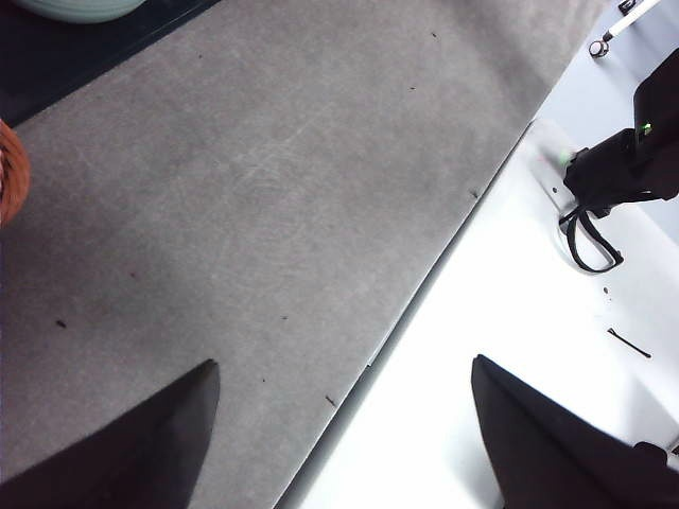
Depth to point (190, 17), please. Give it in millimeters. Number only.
337
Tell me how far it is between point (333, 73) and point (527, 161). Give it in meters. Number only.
0.205
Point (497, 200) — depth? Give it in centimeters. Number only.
42.3
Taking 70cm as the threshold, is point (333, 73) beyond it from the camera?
No.
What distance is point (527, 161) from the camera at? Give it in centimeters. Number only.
45.8
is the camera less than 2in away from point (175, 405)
No.
